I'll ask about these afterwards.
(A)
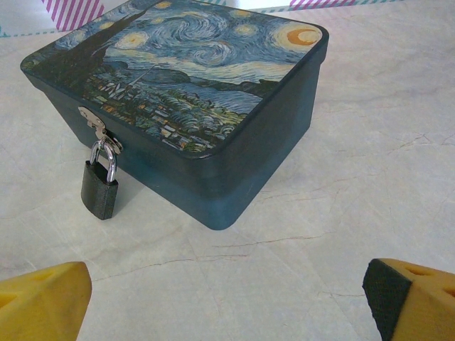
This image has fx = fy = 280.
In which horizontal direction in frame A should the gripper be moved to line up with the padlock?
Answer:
left
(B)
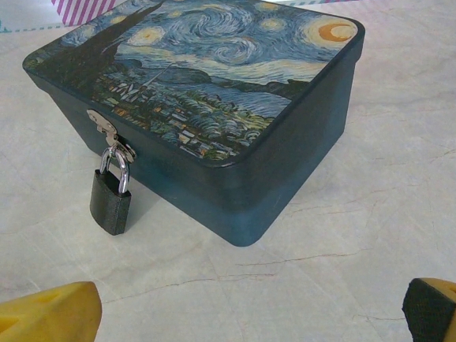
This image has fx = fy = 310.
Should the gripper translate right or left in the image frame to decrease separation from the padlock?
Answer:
left
